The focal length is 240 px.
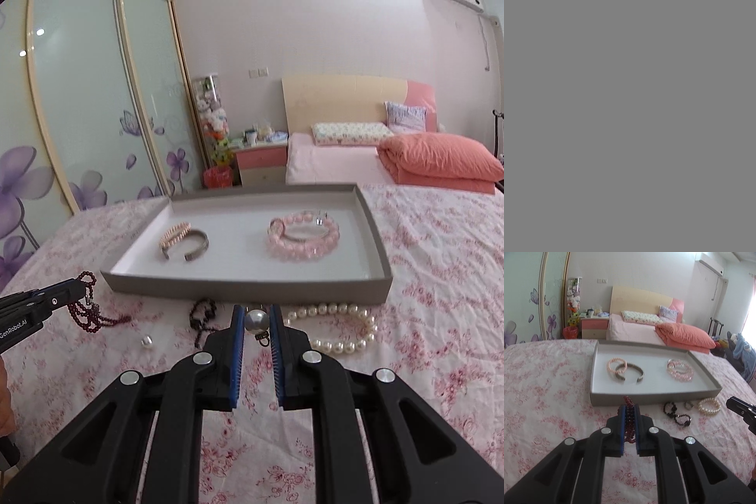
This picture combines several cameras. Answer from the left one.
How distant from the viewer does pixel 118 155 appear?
46.60 inches

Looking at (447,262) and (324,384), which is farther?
(447,262)

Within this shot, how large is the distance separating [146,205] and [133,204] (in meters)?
0.056

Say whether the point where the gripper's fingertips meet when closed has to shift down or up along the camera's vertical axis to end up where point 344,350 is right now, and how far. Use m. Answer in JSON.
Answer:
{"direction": "down", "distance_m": 0.043}

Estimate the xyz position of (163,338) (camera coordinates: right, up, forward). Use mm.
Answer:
(-86, -84, 211)

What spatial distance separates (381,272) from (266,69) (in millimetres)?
2210

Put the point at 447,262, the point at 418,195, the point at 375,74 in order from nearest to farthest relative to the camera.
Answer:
the point at 447,262
the point at 418,195
the point at 375,74

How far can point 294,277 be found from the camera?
0.806 feet

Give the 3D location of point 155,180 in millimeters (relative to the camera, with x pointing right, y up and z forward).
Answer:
(-694, 513, 1571)

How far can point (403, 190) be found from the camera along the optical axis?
360 mm

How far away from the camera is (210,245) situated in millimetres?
316

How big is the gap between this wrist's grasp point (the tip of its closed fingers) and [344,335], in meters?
0.097

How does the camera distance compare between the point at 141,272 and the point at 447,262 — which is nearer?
the point at 447,262

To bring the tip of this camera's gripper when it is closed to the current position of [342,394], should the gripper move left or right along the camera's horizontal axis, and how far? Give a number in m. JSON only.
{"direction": "right", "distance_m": 0.023}

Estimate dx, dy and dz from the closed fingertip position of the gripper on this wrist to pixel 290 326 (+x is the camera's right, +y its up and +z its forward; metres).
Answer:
(0.029, -0.027, 0.069)

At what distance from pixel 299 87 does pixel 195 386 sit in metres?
2.235

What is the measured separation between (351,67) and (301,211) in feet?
6.911

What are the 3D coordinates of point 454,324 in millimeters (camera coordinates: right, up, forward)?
(187, -67, 154)

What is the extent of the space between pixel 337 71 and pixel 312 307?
224.0 centimetres

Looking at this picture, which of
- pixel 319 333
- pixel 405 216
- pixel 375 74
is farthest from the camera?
pixel 375 74

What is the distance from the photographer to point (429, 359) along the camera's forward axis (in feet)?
0.459

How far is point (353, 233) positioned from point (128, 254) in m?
0.309

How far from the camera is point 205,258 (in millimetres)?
297

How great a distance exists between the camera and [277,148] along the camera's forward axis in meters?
1.813

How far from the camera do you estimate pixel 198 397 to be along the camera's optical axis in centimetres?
6.4

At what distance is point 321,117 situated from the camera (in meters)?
1.810

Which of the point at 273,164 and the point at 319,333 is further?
the point at 273,164
